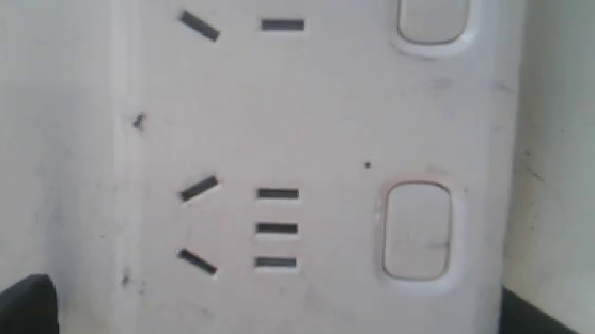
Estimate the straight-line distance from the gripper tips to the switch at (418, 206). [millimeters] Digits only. 48
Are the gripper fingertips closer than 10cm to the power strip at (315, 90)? Yes
